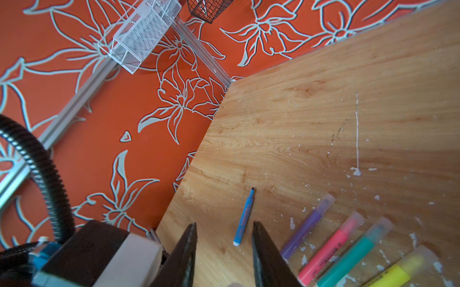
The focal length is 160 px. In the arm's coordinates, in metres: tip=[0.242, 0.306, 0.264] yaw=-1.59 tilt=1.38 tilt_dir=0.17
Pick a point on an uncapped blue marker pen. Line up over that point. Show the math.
Uncapped blue marker pen: at (245, 216)
Where the gripper would land: (350, 283)
Offset right in the picture ≈ -0.150 m
Offset up in the picture ≈ 0.123 m
Picture right, in the arm's axes = (cos(yaw), sin(yaw)) = (cos(-1.59), sin(-1.59)) = (-0.019, -1.000)
Picture up, in the arm's axes = (-sin(yaw), cos(yaw)) = (1.000, -0.019)
Move = offset right · picture right + offset up · picture up = -0.150 · (-0.019, -1.000) + 0.123 · (1.000, -0.019) = (0.126, 0.148) m
Target = tip + move = (0.242, 0.306) + (0.126, 0.148) = (0.368, 0.454) m
Distance to move = √(0.126² + 0.148²) = 0.194 m
Already lined up (within 0.02 m)? 0.194 ≥ 0.02, so no
